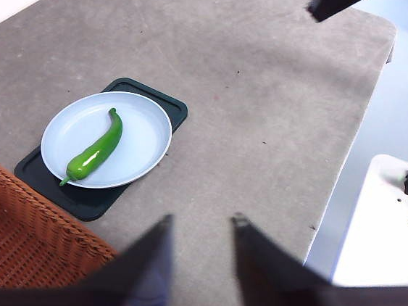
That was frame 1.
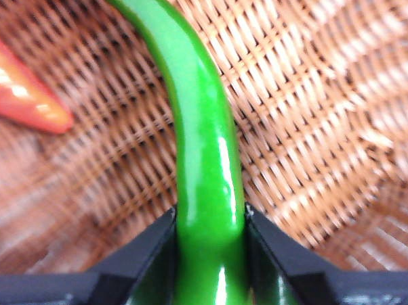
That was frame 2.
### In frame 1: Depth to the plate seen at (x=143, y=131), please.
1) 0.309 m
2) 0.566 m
2

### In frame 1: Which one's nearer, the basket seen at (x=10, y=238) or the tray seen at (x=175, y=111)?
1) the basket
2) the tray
1

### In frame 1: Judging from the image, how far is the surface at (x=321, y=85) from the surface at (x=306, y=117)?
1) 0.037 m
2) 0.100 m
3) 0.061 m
2

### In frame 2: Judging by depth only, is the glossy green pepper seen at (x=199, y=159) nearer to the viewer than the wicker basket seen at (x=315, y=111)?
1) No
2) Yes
2

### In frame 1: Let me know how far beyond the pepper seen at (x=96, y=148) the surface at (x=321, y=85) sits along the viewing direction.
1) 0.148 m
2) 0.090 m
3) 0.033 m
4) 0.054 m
1

